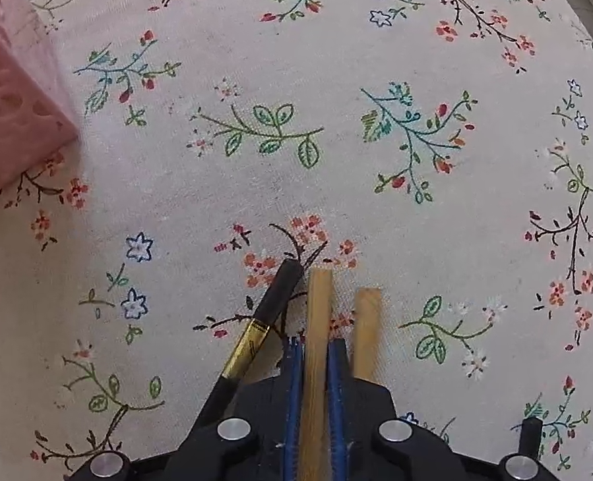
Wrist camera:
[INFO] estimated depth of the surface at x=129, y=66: 0.133 metres
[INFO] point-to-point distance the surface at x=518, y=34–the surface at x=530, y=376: 0.154 metres
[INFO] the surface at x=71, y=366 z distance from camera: 0.115 metres
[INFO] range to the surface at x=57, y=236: 0.121 metres
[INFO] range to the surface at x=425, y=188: 0.136 metres
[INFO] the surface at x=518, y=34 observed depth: 0.155 metres
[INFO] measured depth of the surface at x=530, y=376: 0.129 metres
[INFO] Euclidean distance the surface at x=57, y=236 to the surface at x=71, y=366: 0.043 metres
